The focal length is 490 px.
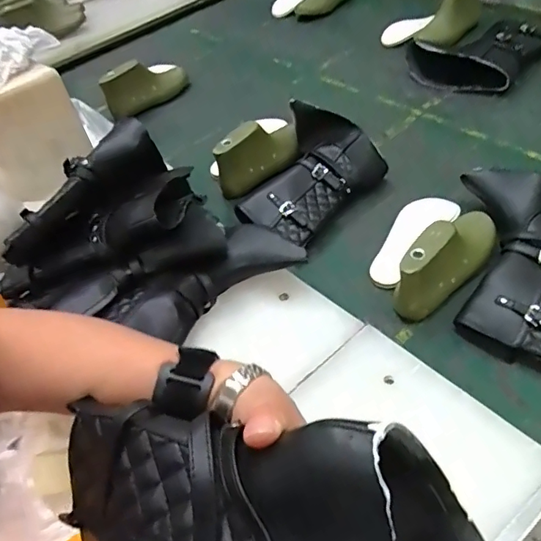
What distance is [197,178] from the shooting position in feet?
2.424

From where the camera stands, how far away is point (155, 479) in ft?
0.818

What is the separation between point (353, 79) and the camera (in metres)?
1.026

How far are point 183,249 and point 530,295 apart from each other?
1.232 feet

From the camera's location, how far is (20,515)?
722mm

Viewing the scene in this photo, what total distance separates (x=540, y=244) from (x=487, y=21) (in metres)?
0.697

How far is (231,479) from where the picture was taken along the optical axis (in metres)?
0.222

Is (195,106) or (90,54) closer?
(195,106)

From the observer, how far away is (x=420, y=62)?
927mm

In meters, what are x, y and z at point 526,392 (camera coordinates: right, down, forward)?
(0.254, 0.121, 0.482)

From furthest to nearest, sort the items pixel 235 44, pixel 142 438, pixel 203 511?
pixel 235 44 → pixel 142 438 → pixel 203 511

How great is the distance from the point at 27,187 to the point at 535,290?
24.59 inches

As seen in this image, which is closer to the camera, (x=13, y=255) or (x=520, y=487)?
(x=520, y=487)

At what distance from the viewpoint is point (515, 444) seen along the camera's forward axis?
396mm

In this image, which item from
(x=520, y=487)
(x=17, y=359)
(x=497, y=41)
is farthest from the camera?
(x=497, y=41)

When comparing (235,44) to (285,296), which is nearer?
(285,296)

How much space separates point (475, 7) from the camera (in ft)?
3.316

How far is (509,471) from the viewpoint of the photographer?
371 millimetres

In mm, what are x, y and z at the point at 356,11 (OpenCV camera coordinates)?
(203, -607, 1166)

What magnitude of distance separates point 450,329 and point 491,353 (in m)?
0.051

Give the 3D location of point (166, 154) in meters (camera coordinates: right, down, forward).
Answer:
(-0.173, -0.193, 0.828)

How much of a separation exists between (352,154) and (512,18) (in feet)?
1.694
